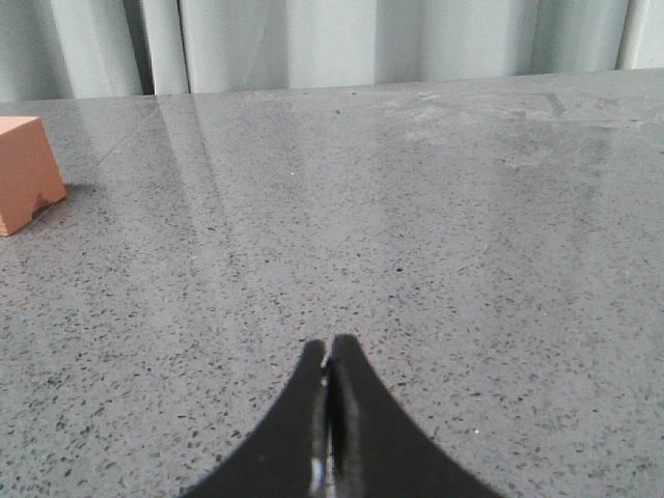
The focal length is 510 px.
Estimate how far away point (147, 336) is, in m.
0.24
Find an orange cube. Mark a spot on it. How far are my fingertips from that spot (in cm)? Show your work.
Where the fingertips would meet: pixel (341, 377), depth: about 11.7 cm
Orange cube: pixel (31, 182), depth: about 34.6 cm
Ahead = object depth - fingertip depth = 34.6 - 11.7 = 22.9 cm
Right of the fingertips: about -20.2 cm
Down from the fingertips: about -6.9 cm
Distance = sqrt(ahead^2 + right^2 + down^2) = sqrt(22.9^2 + (-20.2)^2 + (-6.9)^2) = 31.3 cm
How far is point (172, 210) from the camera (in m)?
0.35
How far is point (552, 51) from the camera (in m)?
0.64
